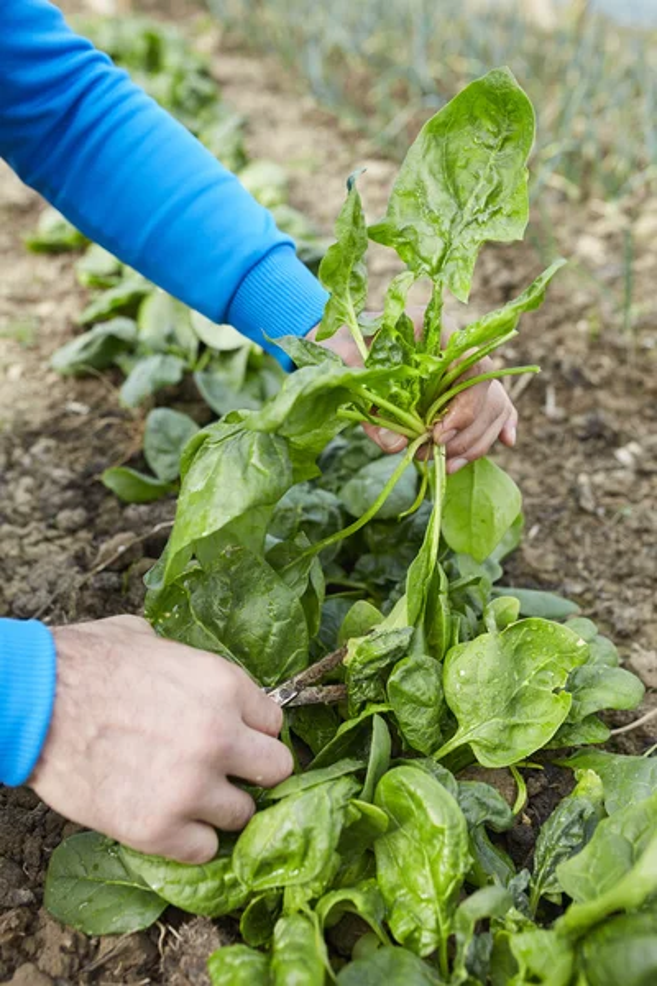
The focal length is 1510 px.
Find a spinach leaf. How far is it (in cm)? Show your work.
Location: (462, 183)
Endpoints: (419, 275), (511, 74)
Size in pixels = √((511 − 419)² + (275 − 74)²) = 221 px
Actual size ≈ 14.0 cm
Distance = focal length × actual size / size in pixels = 1510 × 14.0 / 221 = 95.7 cm
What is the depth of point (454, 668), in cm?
93.2
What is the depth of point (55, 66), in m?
1.11
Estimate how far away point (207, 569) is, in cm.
93.7
